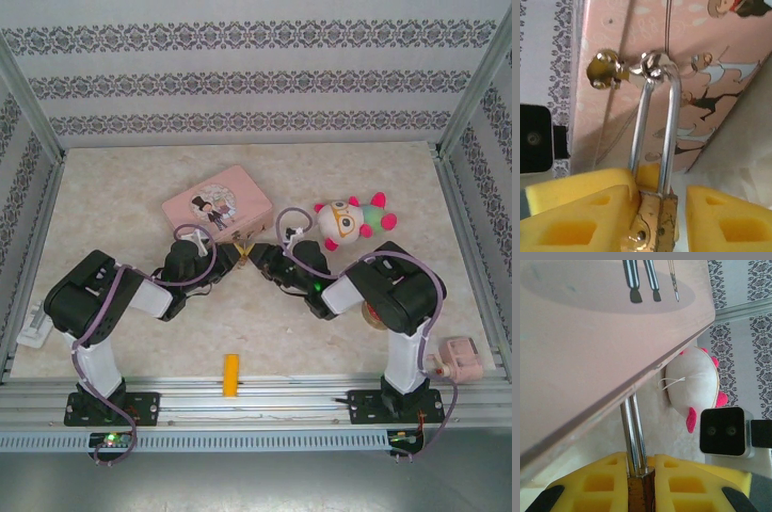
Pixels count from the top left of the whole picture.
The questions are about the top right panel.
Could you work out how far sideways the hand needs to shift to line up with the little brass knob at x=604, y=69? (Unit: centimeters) Around 2.2 cm to the left.
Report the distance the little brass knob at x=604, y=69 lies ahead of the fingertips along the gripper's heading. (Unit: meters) It's 0.045 m.
